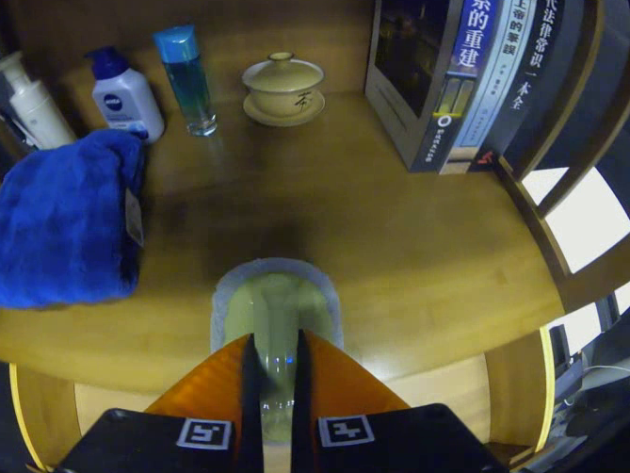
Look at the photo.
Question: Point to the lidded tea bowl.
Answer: (283, 89)

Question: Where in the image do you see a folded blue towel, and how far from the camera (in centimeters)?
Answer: (60, 224), 17 centimeters

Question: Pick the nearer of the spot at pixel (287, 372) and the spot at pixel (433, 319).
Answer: spot at pixel (287, 372)

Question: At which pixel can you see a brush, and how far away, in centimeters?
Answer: No brush in view.

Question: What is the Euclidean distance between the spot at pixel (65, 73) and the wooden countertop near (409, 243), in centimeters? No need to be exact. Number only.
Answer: 43

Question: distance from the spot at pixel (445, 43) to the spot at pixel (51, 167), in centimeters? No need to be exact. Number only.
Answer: 35

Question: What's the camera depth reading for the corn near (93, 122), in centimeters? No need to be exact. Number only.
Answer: Not visible.

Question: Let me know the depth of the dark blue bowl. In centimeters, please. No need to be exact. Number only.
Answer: Not visible.

